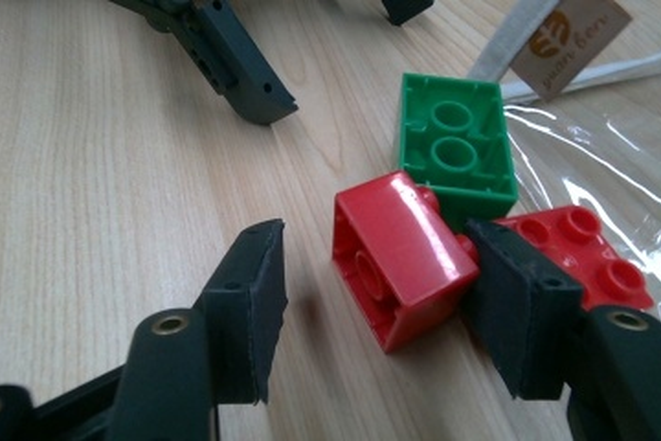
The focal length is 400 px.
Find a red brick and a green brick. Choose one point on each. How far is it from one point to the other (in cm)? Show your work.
Red brick: pixel (403, 258), depth ≈ 7.9 cm
Green brick: pixel (456, 149), depth ≈ 10.1 cm
Difference in the image plane ≈ 3.1 cm
Depth difference = 10.1 - 7.9 = 2.2 cm
Total distance = √(difference in the image plane² + depth difference²) = √(3.1² + 2.2²) = 3.8 cm
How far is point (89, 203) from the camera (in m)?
0.127
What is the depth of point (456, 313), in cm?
10.9
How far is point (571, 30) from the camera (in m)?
0.111
